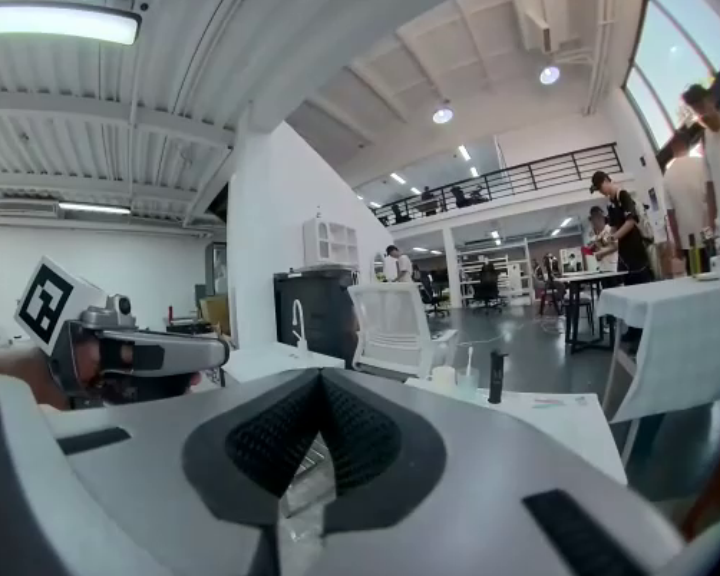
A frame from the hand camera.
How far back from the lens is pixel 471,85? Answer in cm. 394.4 cm
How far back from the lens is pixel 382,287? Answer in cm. 113.7 cm
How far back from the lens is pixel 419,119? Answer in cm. 514.9 cm
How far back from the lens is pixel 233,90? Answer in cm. 119.5 cm
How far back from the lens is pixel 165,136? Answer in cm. 138.4 cm
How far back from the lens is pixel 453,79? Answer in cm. 384.0 cm
